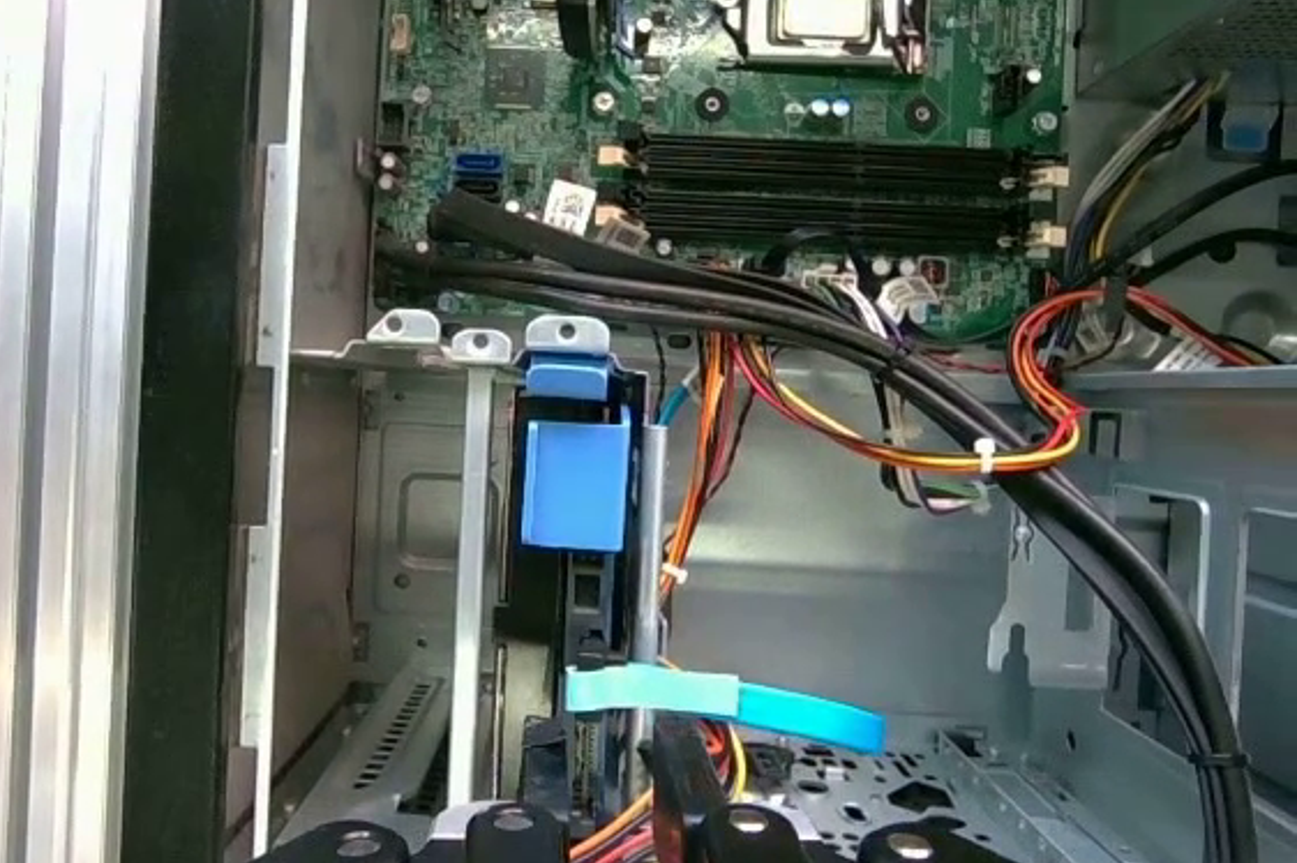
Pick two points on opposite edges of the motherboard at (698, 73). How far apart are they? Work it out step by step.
Actual size ≈ 24.5 cm
Edges: (383, 61), (1061, 87)
Size in the image = √((1061 − 383)² + (87 − 61)²) = 678 px
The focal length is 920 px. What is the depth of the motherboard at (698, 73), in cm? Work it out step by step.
Distance from the camera = focal length × actual size / size in the image = 920 × 24.5 / 678 = 33.2 cm
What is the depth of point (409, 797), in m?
0.234
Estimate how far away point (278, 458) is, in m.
0.182
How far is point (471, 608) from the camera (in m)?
0.193
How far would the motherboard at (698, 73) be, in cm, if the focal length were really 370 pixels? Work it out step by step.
Distance from the camera = focal length × actual size / size in the image = 370 × 24.5 / 678 = 13.4 cm
